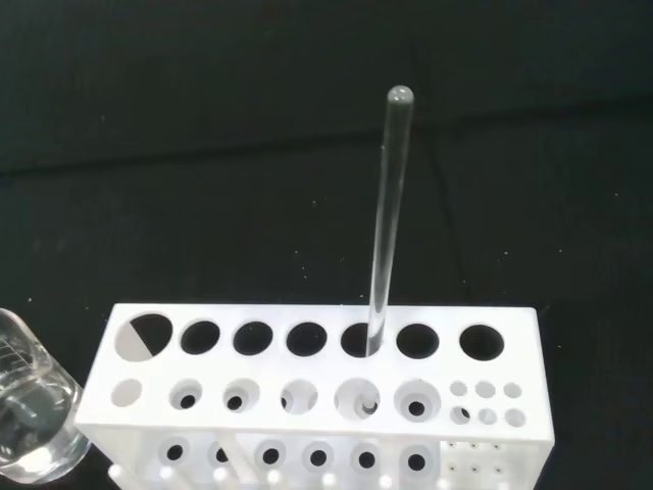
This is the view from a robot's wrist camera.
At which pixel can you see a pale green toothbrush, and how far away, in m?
The camera can't see the pale green toothbrush from here.
